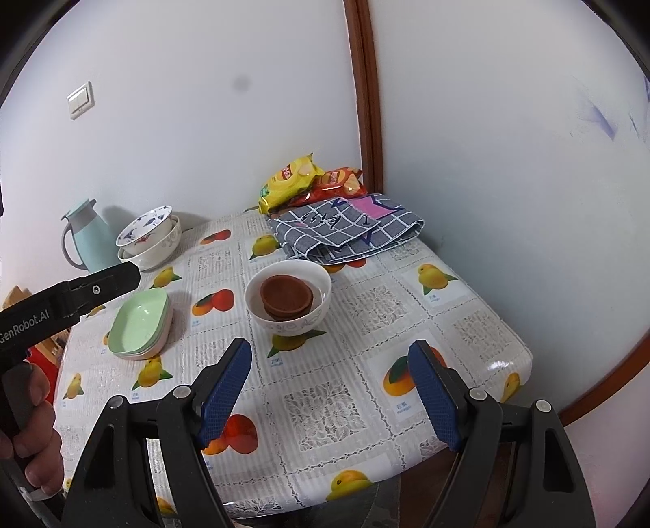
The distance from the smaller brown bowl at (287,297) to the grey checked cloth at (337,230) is 20 cm.
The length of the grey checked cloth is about 27 cm.
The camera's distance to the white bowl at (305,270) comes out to 38 cm.
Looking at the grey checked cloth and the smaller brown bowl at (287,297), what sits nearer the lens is the smaller brown bowl.
